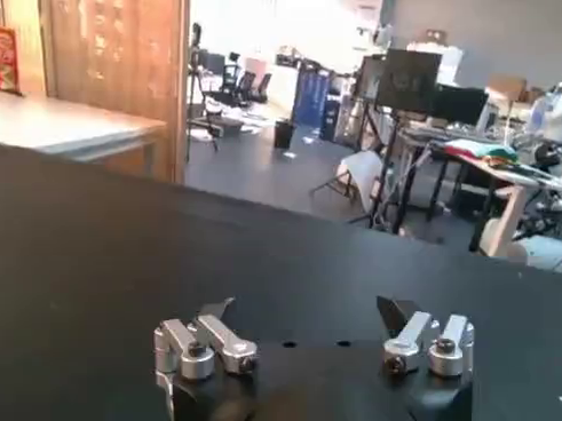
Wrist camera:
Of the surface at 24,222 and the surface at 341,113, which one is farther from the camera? The surface at 341,113
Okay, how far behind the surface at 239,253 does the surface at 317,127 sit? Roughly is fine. 6.8 m
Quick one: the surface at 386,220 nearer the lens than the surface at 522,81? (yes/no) Yes
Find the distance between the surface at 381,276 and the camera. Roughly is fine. 0.5 m
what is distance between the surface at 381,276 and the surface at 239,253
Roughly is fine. 0.2 m
